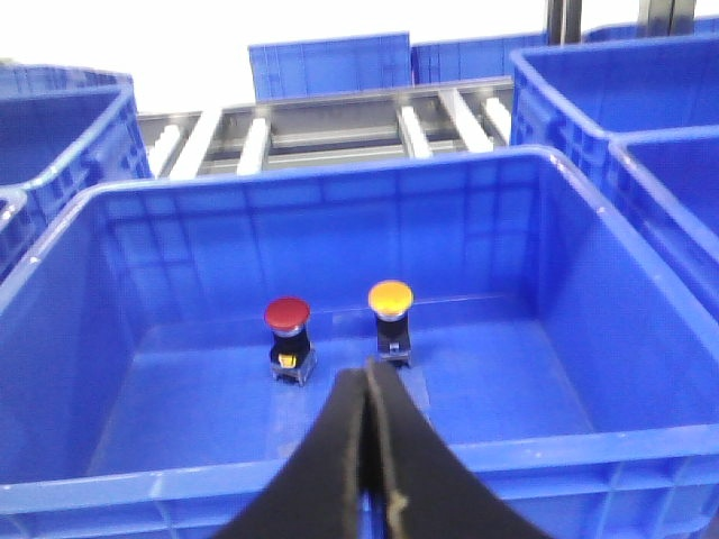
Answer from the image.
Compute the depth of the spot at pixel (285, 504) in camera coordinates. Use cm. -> 6.8
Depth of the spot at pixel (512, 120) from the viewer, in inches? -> 30.6
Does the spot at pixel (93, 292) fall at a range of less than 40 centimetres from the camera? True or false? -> false
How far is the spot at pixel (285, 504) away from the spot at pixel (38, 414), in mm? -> 382
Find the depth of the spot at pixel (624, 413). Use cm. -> 38.1
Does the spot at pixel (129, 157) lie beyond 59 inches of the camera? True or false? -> false
